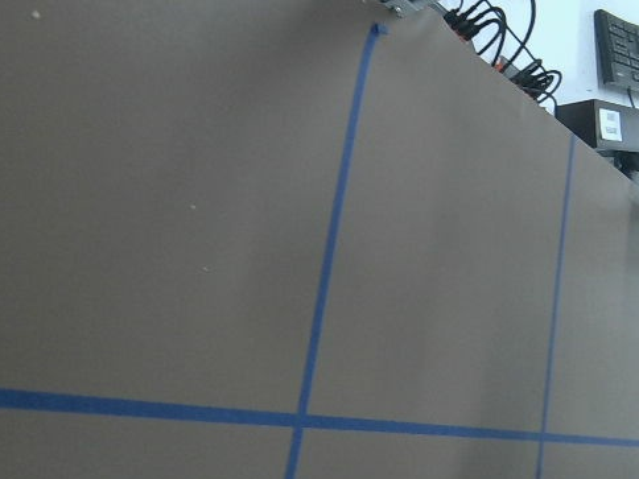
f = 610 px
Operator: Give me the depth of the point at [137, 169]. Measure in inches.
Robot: 15.6 in
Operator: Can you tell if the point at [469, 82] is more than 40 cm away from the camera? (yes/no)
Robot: yes
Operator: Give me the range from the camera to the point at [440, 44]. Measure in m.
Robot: 0.610 m
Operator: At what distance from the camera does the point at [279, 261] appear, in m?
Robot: 0.470 m
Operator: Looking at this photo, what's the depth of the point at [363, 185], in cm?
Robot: 53.2 cm
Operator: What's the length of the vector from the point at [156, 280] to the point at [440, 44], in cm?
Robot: 38.1 cm
